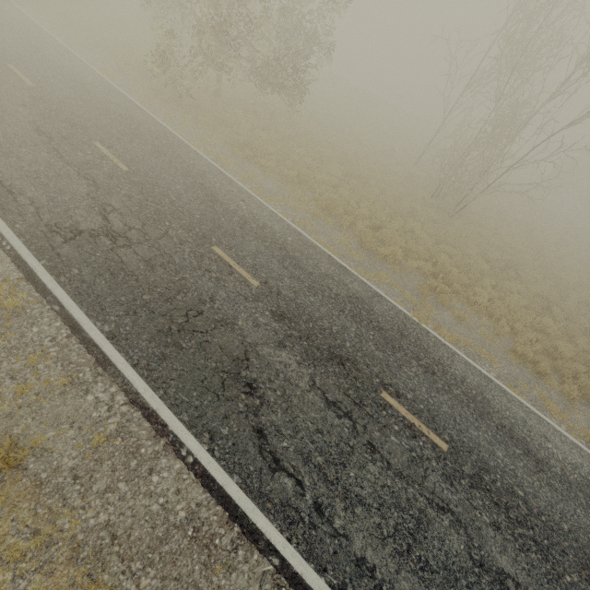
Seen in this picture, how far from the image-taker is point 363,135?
77.8 ft

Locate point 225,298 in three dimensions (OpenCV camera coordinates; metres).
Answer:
(-1.70, 0.08, 7.21)

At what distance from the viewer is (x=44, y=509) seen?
13.0 feet

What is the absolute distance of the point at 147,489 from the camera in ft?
14.6

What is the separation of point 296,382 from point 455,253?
38.4 feet

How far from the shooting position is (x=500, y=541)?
18.2ft

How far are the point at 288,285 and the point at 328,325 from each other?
1.63 m

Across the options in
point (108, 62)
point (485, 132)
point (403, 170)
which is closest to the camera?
point (108, 62)

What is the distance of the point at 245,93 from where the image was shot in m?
20.3

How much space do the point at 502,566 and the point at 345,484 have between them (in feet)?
10.4

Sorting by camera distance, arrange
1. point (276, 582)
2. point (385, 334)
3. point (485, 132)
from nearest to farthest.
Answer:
point (276, 582)
point (385, 334)
point (485, 132)

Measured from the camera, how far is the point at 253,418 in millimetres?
5547

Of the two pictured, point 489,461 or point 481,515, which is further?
point 489,461

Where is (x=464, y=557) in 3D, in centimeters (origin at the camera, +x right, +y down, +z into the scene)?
(296, 459, 516)

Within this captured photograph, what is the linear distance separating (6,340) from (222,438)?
4.15 m

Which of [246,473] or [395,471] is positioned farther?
[395,471]

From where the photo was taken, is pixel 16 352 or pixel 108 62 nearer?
pixel 16 352

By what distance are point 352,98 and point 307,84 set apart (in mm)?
23928

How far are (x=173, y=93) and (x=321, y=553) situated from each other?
19.4 m

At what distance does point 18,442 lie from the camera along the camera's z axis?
4328mm

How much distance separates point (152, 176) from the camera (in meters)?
9.59

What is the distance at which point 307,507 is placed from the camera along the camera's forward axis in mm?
4887

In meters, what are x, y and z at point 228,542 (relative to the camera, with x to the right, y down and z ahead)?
(-0.99, 3.67, 4.37)
